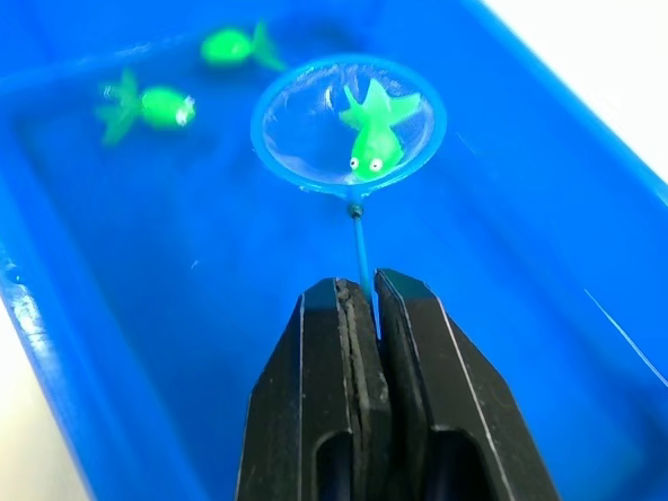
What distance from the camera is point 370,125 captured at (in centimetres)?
17.2

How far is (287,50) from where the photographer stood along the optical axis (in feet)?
0.769

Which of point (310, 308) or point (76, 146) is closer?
point (310, 308)

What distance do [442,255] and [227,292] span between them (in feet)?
0.309

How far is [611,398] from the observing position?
0.176 metres

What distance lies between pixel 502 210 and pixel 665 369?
0.293 feet

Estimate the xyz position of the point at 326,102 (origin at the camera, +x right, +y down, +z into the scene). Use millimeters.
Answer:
(-3, -57, 170)

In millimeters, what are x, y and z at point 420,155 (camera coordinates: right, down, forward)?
(31, -35, 162)

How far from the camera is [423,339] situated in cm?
6.6

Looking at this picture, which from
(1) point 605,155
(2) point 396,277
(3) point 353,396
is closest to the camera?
(3) point 353,396

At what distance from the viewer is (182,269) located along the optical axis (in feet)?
0.575

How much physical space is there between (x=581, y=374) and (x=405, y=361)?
5.91 inches

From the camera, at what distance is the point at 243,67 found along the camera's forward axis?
224mm

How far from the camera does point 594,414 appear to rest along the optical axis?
0.566ft

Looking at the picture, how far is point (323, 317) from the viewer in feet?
0.235

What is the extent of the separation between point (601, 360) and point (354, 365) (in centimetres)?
16.2

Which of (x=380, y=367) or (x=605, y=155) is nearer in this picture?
(x=380, y=367)

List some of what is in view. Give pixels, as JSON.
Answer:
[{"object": "net", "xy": [349, 124]}]
